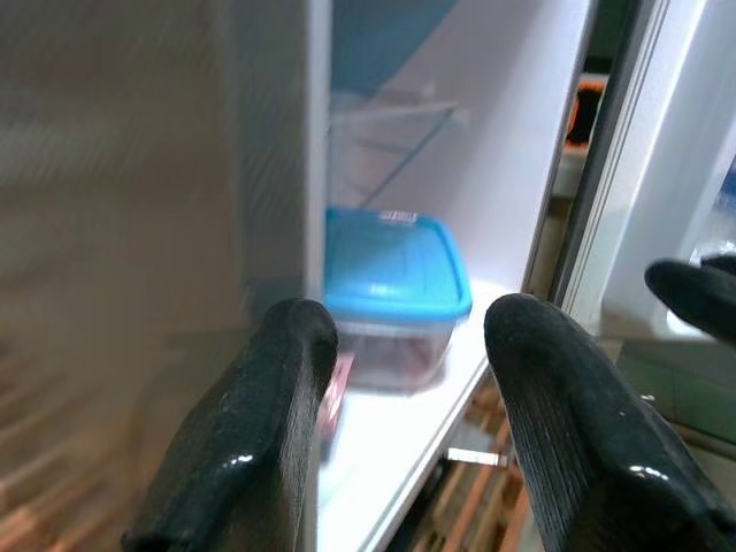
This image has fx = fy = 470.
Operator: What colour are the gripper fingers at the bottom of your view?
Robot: They are black.
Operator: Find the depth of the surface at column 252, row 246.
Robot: about 10.2 cm
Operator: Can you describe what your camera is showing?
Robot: Two dark gripper fingers are in front of an open, white-lined compartment that holds a see-through container with a lid, with a shiny door or panel on the left.
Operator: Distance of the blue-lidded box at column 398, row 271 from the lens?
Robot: about 34.5 cm
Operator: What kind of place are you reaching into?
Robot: I'm reaching into what looks like an open fridge with a white interior.
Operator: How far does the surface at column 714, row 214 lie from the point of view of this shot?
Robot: about 38.0 cm
